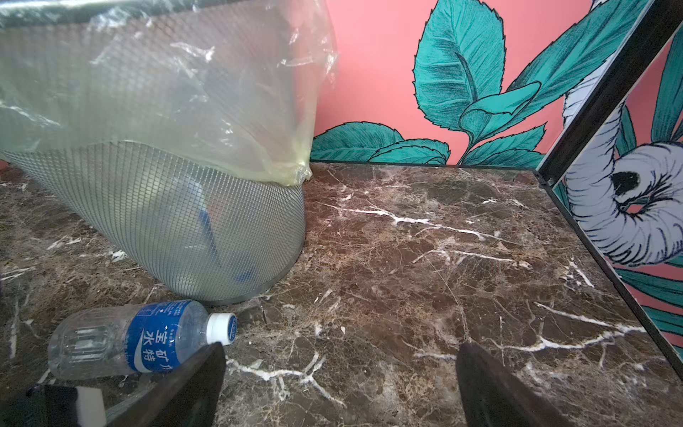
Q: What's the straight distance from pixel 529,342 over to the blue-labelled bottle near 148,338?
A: 40.6 cm.
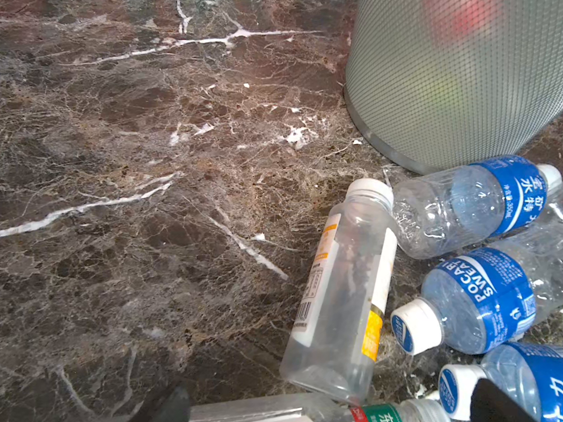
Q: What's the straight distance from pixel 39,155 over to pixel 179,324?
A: 19.4 cm.
